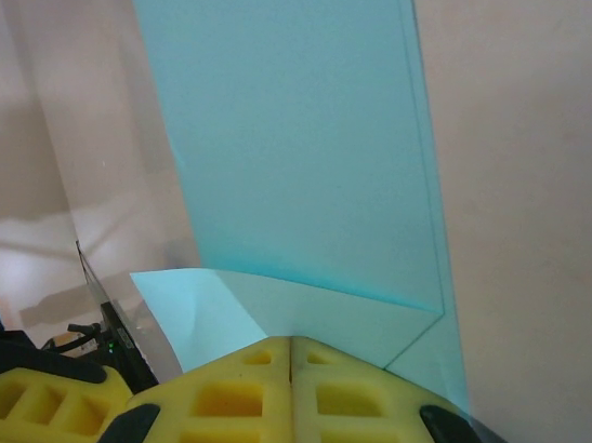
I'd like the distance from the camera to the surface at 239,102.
9.3 cm
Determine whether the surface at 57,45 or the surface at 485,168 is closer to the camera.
the surface at 485,168
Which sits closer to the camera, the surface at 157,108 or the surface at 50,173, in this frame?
the surface at 157,108
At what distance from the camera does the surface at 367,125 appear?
6.3 cm
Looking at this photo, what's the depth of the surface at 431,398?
6.8 cm
